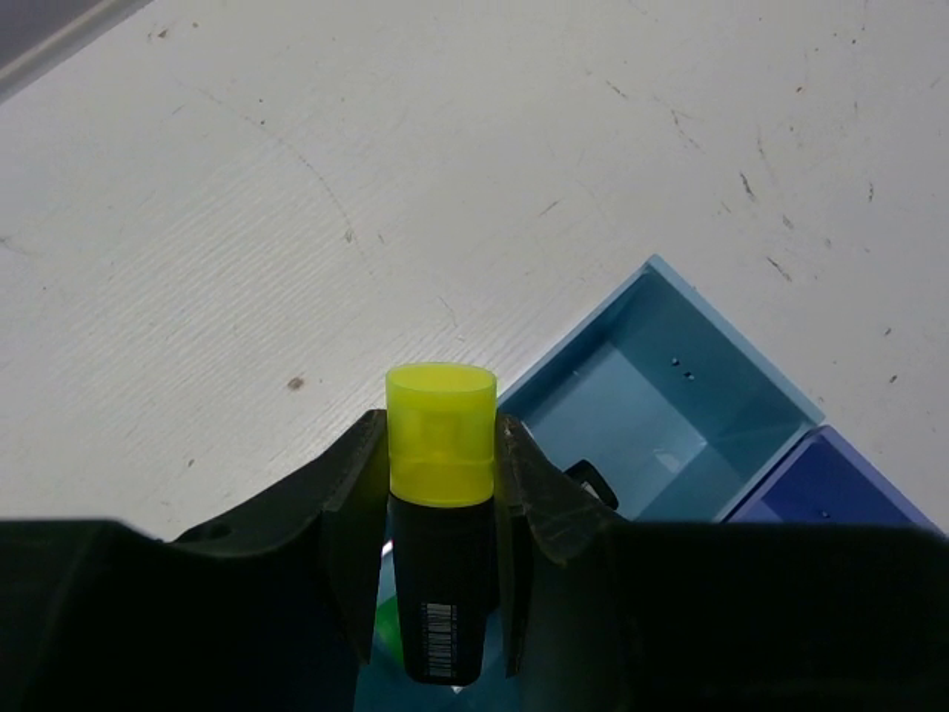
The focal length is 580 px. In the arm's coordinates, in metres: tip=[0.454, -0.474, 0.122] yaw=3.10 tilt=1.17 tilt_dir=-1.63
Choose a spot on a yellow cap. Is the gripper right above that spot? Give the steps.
Yellow cap: at (441, 439)
Spot straight below the gripper: (442, 427)
Offset right in the image ≈ 0.000 m
Offset up in the image ≈ -0.006 m
Image right, in the arm's axes = (cos(yaw), sin(yaw)) = (cos(3.10), sin(3.10)) = (-0.999, 0.042)
Image up, in the arm's axes = (-sin(yaw), cos(yaw)) = (-0.042, -0.999)
Move = offset right × image right + offset up × image up = 0.000 × (-0.999, 0.042) + (-0.006) × (-0.042, -0.999) = (0.000, 0.006) m
New position = tip + move = (0.454, -0.474) + (0.000, 0.006) = (0.454, -0.468) m
Length of the move = √(0.000² + 0.006²) = 0.006 m
Lined up (within 0.02 m)? 0.006 < 0.02, so yes
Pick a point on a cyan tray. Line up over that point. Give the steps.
Cyan tray: at (653, 402)
Spot straight below the gripper: (442, 427)
Offset right in the image ≈ 0.090 m
Offset up in the image ≈ 0.029 m
Image right, in the arm's axes = (cos(yaw), sin(yaw)) = (cos(3.10), sin(3.10)) = (-0.999, 0.042)
Image up, in the arm's axes = (-sin(yaw), cos(yaw)) = (-0.042, -0.999)
Move = offset right × image right + offset up × image up = 0.090 × (-0.999, 0.042) + 0.029 × (-0.042, -0.999) = (-0.091, -0.025) m
New position = tip + move = (0.454, -0.474) + (-0.091, -0.025) = (0.363, -0.499) m
Length of the move = √((-0.091)² + (-0.025)²) = 0.094 m
Lined up already (within 0.02 m)? 0.094 ≥ 0.02, so no
